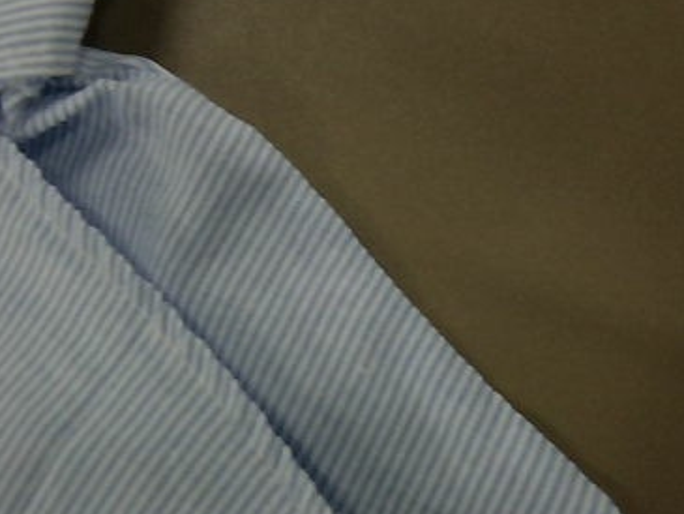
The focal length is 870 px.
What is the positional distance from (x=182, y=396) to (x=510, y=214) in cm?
7.6

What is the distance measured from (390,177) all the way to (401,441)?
0.055m

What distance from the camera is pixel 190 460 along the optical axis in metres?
0.172

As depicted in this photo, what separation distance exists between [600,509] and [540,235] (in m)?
0.054

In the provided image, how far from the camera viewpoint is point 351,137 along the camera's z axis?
187 mm

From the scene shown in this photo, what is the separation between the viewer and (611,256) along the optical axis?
0.171 m

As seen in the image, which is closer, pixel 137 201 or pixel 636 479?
pixel 636 479

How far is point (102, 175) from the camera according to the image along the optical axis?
0.192 meters

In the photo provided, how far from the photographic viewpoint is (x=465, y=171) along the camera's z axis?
18.0 cm

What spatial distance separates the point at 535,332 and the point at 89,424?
3.66 inches

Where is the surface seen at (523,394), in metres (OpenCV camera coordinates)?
(0.036, 0.027, 0.172)

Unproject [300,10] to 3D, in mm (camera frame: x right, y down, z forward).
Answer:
(-9, -54, 193)

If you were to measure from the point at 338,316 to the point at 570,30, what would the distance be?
7.5 cm

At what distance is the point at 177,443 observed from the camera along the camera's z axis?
6.82 inches

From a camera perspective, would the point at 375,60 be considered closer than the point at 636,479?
No

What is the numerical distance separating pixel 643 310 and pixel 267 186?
8.1 centimetres

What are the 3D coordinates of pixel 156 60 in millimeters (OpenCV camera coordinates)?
(-42, -45, 200)

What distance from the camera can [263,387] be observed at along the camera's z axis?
181 millimetres

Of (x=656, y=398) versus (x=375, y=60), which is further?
(x=375, y=60)

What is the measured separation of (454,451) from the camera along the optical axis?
0.172m

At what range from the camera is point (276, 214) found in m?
0.188
